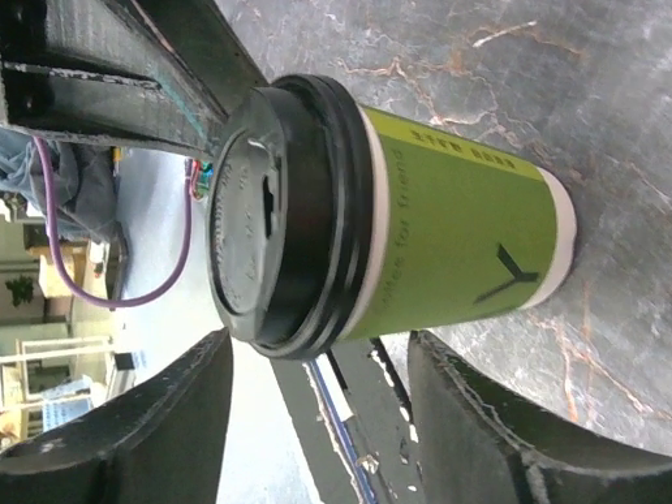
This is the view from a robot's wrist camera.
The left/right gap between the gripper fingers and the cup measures 0.02 metres to the right.
